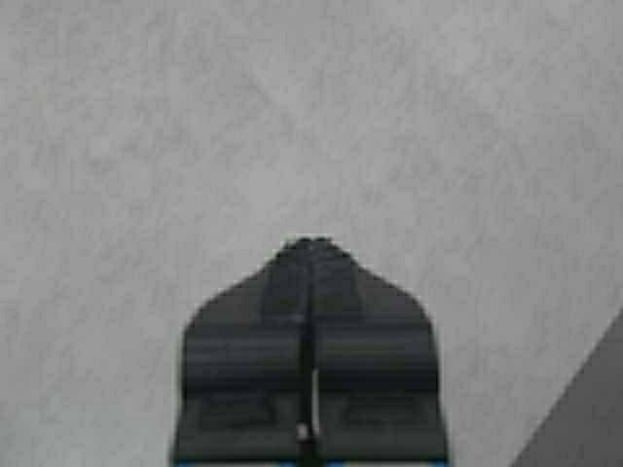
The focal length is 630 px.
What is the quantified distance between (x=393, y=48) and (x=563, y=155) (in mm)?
492

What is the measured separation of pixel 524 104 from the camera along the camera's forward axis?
1.554 meters

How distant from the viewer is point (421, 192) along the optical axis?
1.386m

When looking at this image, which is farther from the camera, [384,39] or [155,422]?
[384,39]

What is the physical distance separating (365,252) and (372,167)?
0.194 meters

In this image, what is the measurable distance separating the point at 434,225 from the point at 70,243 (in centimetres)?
73.3

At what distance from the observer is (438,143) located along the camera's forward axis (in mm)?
1439

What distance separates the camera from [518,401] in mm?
1298

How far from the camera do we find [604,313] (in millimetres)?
1430

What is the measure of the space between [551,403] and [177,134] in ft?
3.120

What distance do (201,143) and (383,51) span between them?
0.499 meters

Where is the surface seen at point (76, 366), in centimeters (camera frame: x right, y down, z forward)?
(-43.6, 24.8, 107.4)

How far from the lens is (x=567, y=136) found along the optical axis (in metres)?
1.562

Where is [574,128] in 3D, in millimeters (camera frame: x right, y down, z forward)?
(611, -234, 1580)

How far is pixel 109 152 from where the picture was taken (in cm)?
120.4

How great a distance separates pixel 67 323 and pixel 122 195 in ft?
0.833

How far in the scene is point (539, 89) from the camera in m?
1.585

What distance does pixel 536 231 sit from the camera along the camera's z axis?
1448 mm

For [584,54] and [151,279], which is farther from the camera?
[584,54]

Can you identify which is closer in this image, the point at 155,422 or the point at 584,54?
the point at 155,422

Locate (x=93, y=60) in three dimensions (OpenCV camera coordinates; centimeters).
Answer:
(-47.4, -32.1, 125.2)
